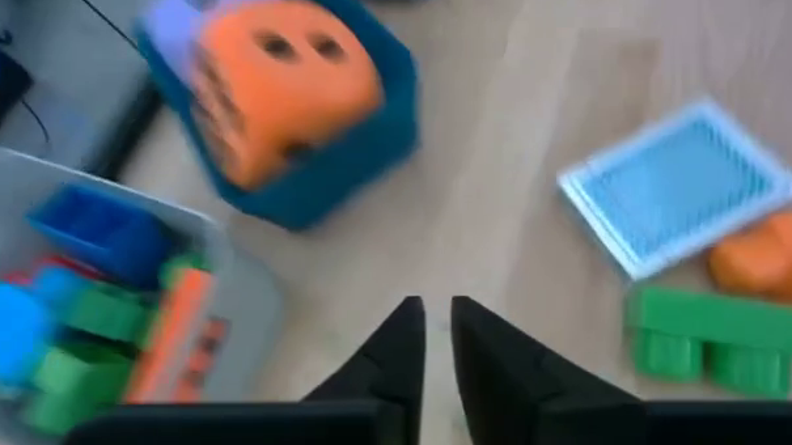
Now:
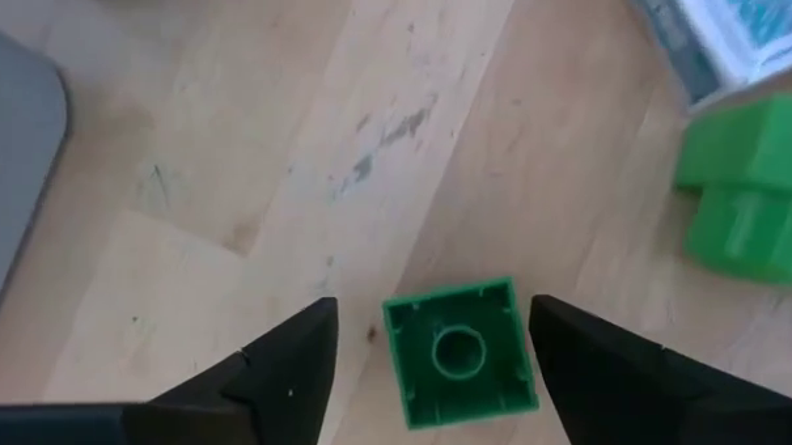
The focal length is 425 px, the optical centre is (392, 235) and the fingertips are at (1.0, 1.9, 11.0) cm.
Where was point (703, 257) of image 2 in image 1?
[640, 369]
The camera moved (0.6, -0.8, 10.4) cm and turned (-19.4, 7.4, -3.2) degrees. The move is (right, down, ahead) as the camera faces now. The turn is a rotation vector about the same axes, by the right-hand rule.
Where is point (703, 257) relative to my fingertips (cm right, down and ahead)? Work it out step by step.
Same point in image 1: (640, 369)
Lens distortion: small
Corrected for the turn = (640, 369) rotated by (19.4, -7.4, 3.2) degrees = (558, 228)
Parallax in x = 558 - 703 = -145 px
Pixels from centre = 558 - 392 = 166 px
Depth = (focal length · move right - pixels from centre · move ahead) / parallax = (425 · 0.6 - 166 · 10.4) / (-145) = (255 - 1726.4) / (-145) = -1471.4 / (-145) = 10.1 cm
Right of the camera = (x - centre x) · depth / focal length = (703 - 392) · 10.1 / 425 = 7.4 cm
Down from the camera = (y - centre y) · depth / focal length = (257 - 235) · 10.1 / 425 = 0.5 cm
From the fingertips = (right, down, depth) - fingertips = (7.4, 0.5, 10.1) - (1.0, 1.9, 11.0) = (6.4, -1.4, -0.9) cm
Is that point where the fingertips would close? no
